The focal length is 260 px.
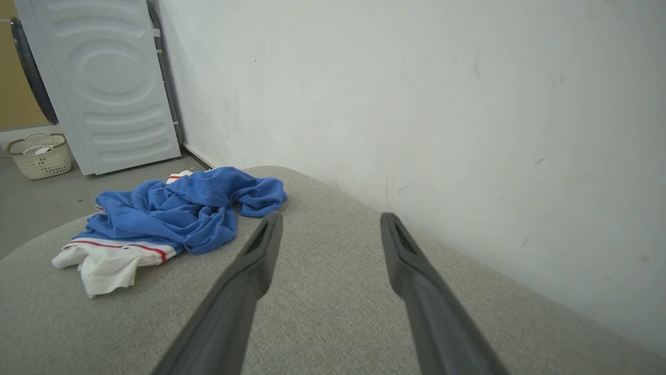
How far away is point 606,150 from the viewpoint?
290mm

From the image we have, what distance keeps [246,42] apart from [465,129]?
0.688 meters

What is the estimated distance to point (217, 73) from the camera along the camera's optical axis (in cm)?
97.5

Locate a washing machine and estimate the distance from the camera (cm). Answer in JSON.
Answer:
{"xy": [110, 78], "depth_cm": 115.9}

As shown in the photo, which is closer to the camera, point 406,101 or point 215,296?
point 215,296

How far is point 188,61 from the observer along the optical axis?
1160 mm

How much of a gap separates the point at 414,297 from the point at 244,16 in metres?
0.890

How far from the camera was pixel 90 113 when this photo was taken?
1.159m

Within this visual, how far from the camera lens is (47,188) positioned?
1.223 metres

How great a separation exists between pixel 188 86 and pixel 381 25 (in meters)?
1.149

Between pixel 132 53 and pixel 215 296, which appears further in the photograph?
pixel 132 53

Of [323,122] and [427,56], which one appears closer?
[427,56]

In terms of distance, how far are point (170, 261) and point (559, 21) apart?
1.742ft

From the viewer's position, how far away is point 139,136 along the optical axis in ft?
4.381

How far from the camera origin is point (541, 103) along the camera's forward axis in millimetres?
324

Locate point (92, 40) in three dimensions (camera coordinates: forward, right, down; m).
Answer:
(1.068, -1.037, -0.633)

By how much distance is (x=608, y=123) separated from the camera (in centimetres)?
28.3

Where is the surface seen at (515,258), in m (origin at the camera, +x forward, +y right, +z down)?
(0.403, 0.294, 0.115)
